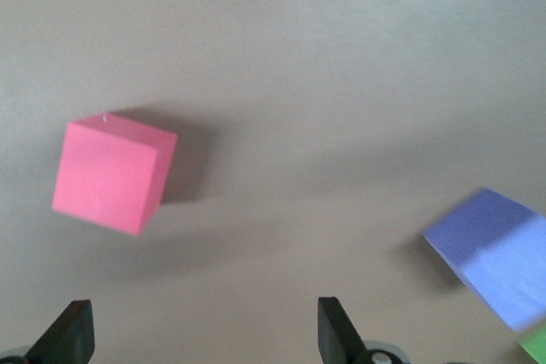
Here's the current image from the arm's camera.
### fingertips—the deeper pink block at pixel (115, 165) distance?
roughly 111 mm

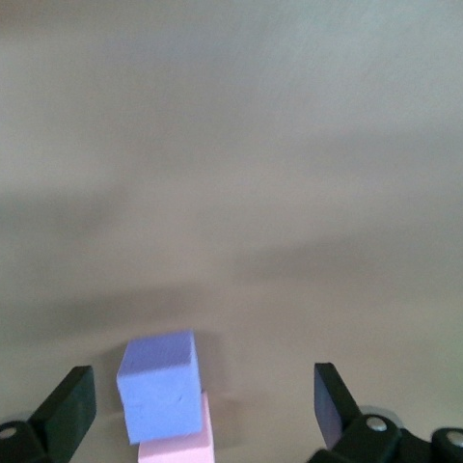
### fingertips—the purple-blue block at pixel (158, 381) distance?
roughly 144 mm

